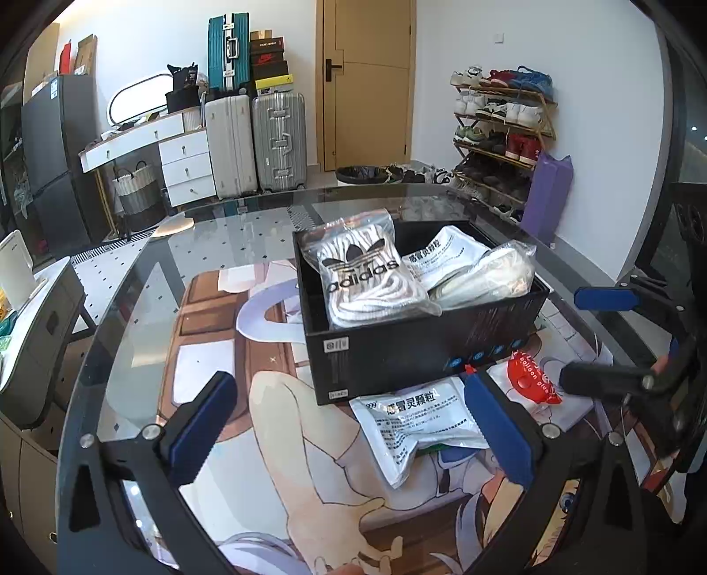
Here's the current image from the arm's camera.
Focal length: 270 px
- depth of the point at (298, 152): 162.0 centimeters
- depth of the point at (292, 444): 15.3 centimeters
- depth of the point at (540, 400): 14.8 centimeters
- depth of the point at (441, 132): 194.7 centimeters
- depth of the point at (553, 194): 104.4 centimeters
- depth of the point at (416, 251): 25.0 centimeters
